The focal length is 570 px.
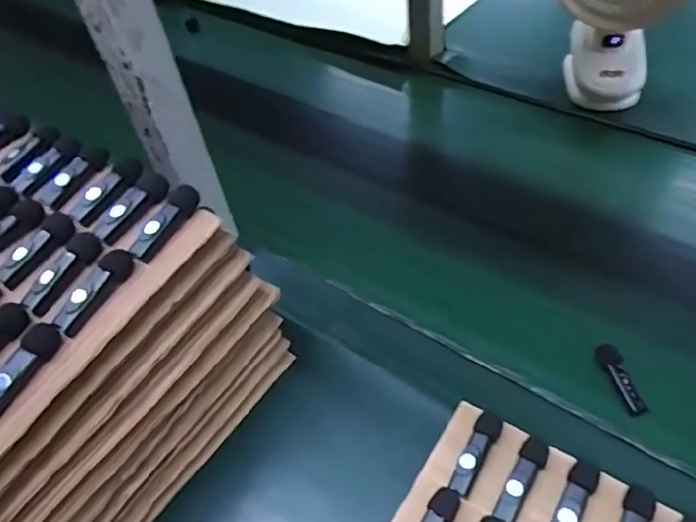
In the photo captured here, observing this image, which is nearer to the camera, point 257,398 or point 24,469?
point 24,469

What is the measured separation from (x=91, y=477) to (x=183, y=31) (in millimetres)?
778

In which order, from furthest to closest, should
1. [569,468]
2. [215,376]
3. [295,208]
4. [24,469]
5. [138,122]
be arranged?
[295,208] → [138,122] → [215,376] → [569,468] → [24,469]

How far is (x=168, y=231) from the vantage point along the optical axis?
403 millimetres

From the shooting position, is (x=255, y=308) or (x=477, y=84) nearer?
(x=255, y=308)

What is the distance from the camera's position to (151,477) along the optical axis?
17.41 inches

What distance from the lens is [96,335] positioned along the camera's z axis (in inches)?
14.55

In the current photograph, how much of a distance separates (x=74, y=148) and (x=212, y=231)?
0.153 meters

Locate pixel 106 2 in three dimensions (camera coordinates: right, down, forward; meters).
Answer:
(-0.173, -0.185, 0.408)

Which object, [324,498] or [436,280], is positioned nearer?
[324,498]

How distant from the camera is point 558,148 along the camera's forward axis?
2.672 feet

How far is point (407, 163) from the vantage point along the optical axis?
2.707 ft

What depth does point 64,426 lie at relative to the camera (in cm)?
36.3

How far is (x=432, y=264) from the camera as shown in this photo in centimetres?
72.4

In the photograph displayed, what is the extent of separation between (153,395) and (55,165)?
0.208 meters

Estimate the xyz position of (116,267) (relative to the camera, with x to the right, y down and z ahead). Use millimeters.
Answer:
(-156, 5, 385)

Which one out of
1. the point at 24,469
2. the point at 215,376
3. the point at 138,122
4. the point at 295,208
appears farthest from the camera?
the point at 295,208

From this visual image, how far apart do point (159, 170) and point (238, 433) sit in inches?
9.92

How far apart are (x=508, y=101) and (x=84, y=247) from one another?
65.9 cm

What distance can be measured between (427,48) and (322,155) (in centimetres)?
22.8

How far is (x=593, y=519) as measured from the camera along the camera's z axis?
371 millimetres

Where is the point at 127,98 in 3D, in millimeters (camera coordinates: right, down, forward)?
(-186, -137, 480)

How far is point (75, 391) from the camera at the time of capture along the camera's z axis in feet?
1.185
